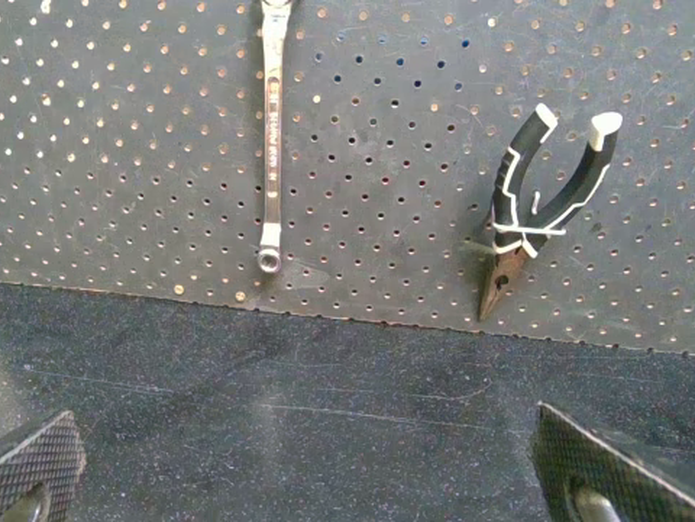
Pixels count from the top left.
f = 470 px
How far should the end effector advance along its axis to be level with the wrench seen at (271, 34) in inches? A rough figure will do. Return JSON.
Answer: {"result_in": 10}
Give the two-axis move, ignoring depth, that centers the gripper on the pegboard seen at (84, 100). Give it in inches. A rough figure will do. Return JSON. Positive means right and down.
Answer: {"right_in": -7, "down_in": -1}
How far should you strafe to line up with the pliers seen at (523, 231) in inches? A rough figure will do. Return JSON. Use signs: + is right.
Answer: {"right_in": 5}
